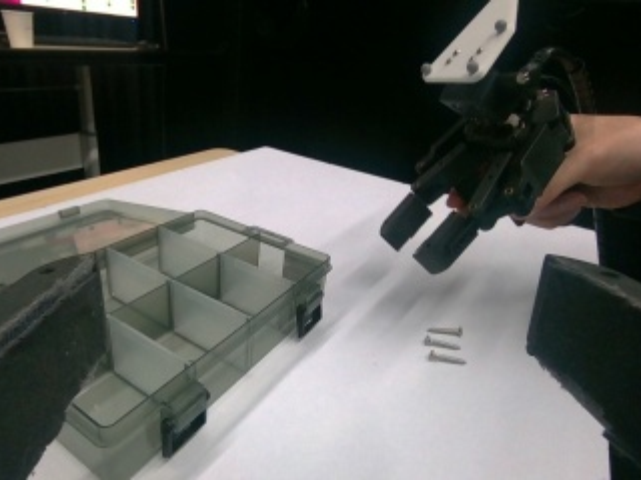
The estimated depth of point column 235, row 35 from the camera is 47.3 inches.
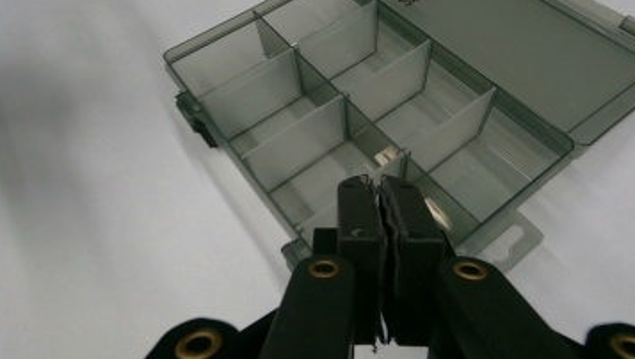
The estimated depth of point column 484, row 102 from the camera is 7.7 inches.
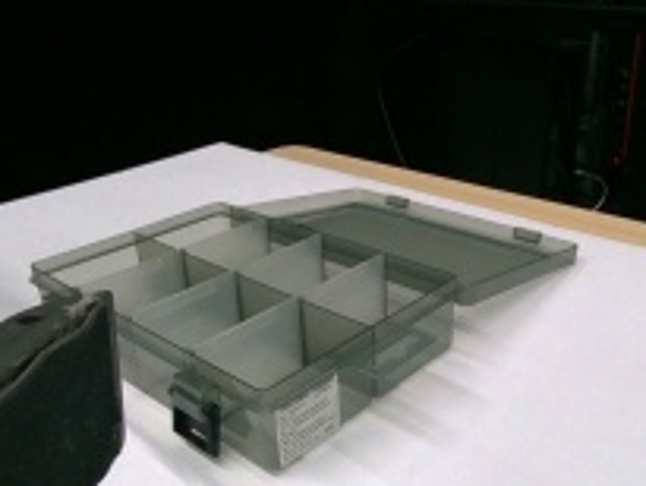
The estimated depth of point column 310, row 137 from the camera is 58.0 inches.
